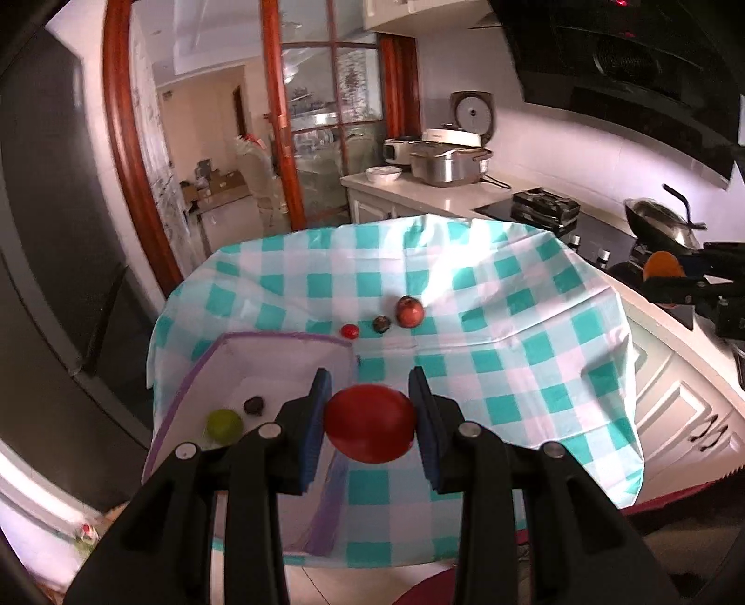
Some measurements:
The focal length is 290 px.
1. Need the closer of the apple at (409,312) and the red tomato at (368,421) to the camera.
The red tomato.
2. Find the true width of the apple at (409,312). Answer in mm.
58 mm.
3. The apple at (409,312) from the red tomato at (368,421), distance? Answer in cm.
48.8 cm.
